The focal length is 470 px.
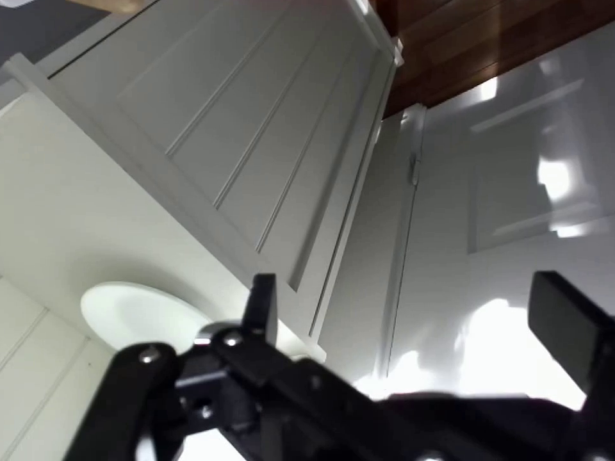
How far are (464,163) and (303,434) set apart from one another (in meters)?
0.955

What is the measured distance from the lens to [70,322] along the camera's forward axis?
0.602 meters

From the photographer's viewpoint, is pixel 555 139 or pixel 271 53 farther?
pixel 555 139

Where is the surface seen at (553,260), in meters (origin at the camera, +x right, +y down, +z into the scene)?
(0.362, 0.044, 0.687)

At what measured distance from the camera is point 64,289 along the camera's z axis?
0.526m

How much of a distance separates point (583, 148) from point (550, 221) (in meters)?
0.164

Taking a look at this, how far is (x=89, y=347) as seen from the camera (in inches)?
24.32

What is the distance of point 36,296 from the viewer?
570 mm

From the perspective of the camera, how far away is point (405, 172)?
1.065m

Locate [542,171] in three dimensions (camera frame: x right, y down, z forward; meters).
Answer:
(0.412, -0.103, 0.821)

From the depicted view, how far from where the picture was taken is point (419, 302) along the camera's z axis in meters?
0.782

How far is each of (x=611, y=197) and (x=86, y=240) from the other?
71.2 centimetres

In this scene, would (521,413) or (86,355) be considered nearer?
(521,413)

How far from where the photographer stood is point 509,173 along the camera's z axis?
0.868m

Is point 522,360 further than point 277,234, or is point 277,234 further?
point 522,360

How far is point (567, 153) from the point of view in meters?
0.811

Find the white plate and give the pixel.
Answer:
[141, 317]

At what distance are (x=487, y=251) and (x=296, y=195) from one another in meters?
0.365
